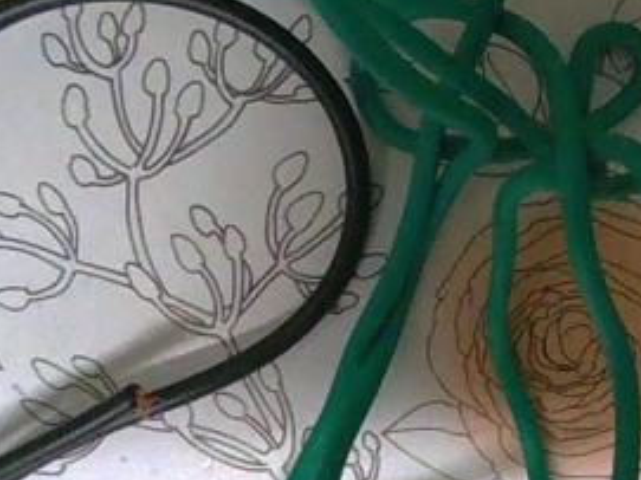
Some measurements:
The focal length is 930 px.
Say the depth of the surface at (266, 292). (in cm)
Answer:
~12.3 cm
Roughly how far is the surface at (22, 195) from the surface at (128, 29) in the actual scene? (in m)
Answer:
~0.026 m
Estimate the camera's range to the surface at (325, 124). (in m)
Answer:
~0.118 m
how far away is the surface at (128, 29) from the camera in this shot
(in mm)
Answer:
~121 mm
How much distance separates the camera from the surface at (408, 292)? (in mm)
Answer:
~117 mm
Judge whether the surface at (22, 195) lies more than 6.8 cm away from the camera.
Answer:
Yes
